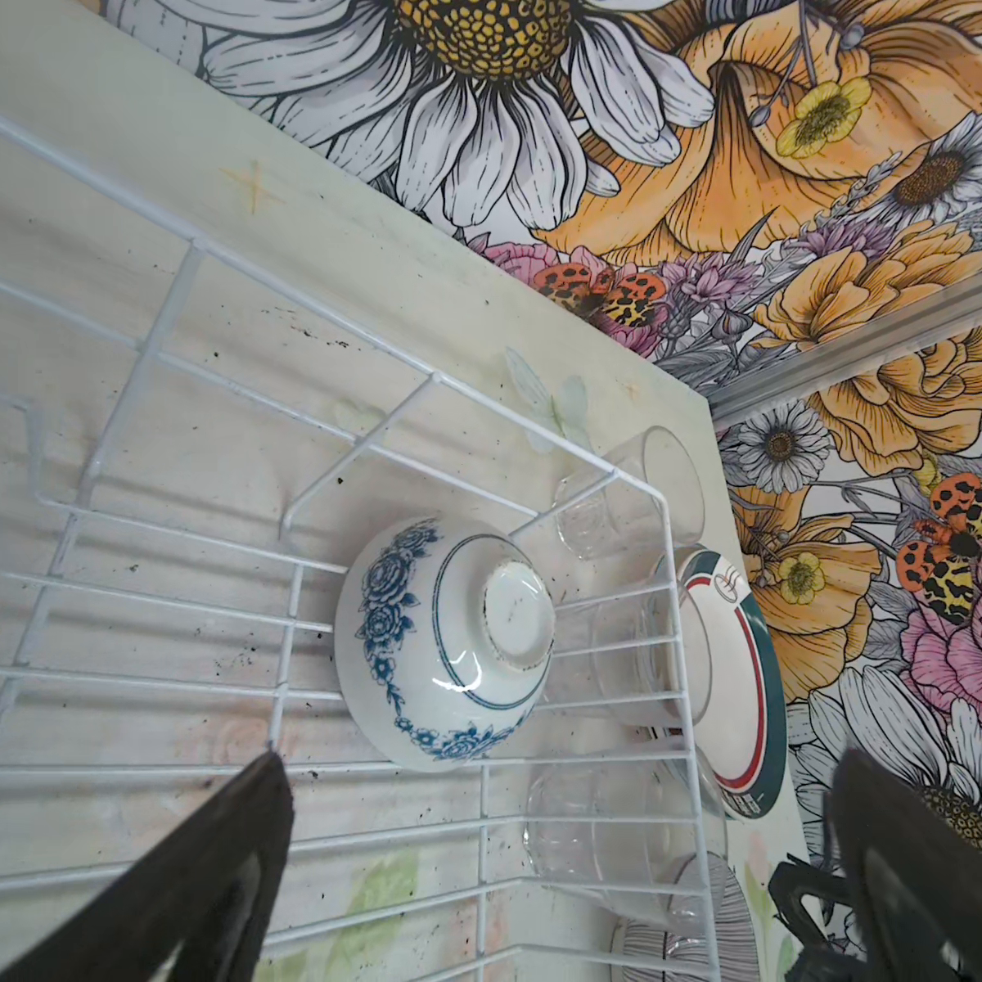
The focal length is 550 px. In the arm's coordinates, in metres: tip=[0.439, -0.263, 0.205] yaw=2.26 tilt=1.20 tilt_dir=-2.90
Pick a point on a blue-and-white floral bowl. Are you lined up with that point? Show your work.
Blue-and-white floral bowl: pixel (445, 619)
Where the gripper would land, going straight down: (168, 810)
Offset right in the image: about 0.056 m
Offset up in the image: about 0.063 m
Image right, in the arm's axes = (cos(yaw), sin(yaw)) = (cos(2.26), sin(2.26)) = (-0.636, 0.772)
Image up, in the arm's axes = (-sin(yaw), cos(yaw)) = (-0.772, -0.636)
Move = offset right * image right + offset up * image up = 0.056 * (-0.636, 0.772) + 0.063 * (-0.772, -0.636) = (-0.084, 0.003) m
New position = tip + move = (0.439, -0.263) + (-0.084, 0.003) = (0.355, -0.260) m
Length of the move = sqrt((-0.084)^2 + 0.003^2) = 0.084 m
Lined up (within 0.02 m)? 0.084 >= 0.02, so no
